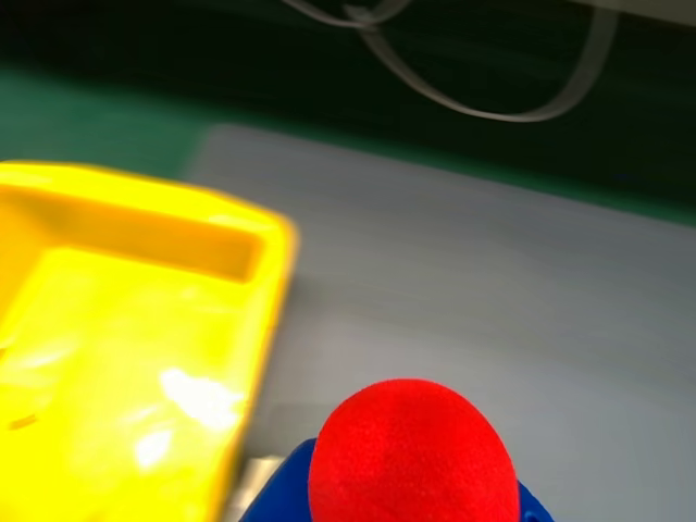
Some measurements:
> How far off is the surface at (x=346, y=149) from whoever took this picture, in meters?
around 0.275 m
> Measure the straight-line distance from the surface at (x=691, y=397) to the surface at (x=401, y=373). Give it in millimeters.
around 169 mm
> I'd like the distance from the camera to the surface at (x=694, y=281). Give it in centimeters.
around 25.3 cm
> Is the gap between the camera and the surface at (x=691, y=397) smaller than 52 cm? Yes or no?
yes
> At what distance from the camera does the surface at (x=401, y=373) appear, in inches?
around 8.2 in
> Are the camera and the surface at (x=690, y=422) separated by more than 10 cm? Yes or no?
yes
